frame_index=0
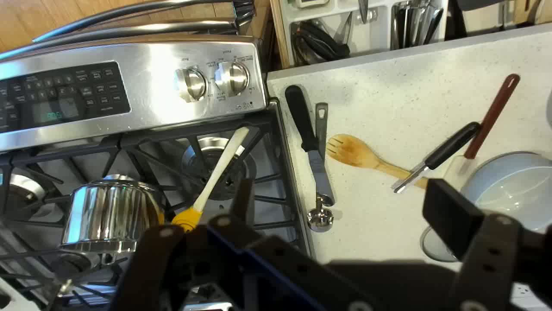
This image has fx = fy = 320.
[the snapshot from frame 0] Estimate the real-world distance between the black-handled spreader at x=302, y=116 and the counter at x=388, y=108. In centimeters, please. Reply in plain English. approx 15.0 centimetres
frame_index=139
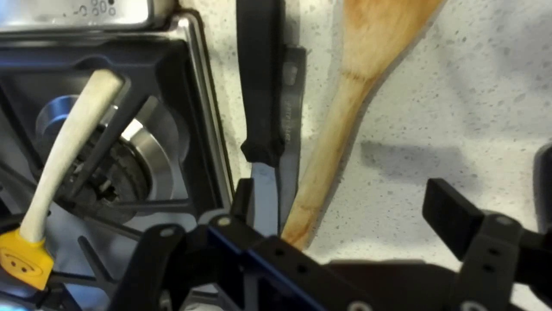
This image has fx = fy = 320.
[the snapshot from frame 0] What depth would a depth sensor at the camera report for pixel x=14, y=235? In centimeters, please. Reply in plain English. I'd say 71.5 centimetres.
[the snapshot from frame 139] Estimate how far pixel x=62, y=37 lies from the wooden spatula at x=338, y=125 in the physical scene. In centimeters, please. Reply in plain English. Roughly 20.1 centimetres in a straight line.
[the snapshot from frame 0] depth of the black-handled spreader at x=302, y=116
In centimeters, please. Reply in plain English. I'd estimate 54.3 centimetres.
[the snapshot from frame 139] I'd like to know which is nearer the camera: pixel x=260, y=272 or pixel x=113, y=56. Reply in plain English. Pixel x=260, y=272, it seems.
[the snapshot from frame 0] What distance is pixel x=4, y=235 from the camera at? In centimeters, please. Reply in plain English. 72.6 centimetres, roughly.
